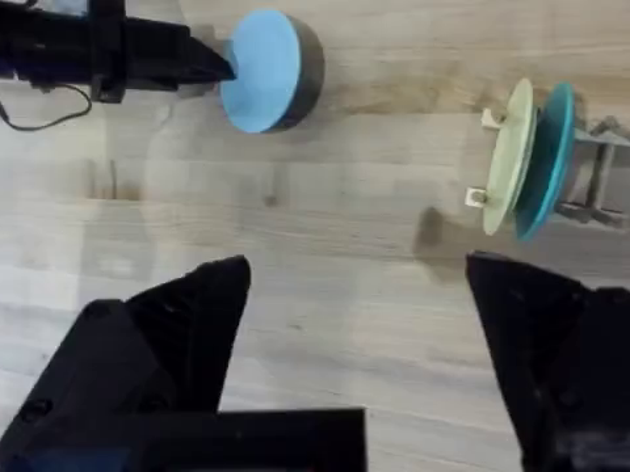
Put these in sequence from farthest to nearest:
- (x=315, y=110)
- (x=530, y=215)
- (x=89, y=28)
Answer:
(x=315, y=110), (x=89, y=28), (x=530, y=215)

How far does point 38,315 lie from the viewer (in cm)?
62.9

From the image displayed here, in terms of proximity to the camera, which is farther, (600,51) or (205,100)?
(205,100)

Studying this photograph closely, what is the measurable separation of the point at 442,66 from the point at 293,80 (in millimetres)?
137

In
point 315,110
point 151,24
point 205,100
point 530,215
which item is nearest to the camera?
point 530,215

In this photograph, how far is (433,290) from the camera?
432mm

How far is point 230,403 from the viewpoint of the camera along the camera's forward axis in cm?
52.9

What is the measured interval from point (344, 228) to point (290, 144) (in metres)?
0.099

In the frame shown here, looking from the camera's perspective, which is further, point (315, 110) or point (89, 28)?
point (315, 110)

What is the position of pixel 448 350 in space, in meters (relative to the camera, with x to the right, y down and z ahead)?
(0.122, 0.105, 0.431)

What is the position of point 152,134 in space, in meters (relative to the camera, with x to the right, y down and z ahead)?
(-0.176, -0.112, 0.540)

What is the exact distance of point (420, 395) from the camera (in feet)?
1.458

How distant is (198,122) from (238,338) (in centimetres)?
23.2

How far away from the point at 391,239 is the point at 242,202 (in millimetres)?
162

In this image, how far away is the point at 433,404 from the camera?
44.0 cm

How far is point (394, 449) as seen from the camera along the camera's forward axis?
1.505ft

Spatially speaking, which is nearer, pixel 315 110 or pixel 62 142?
pixel 315 110

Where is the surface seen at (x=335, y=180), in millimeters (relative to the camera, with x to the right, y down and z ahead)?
(20, -54, 461)

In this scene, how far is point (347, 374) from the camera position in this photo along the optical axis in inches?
18.57

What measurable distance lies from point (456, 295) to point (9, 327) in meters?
0.567

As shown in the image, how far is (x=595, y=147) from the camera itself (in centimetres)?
37.0

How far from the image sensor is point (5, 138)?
627 mm

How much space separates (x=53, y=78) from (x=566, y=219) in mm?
439
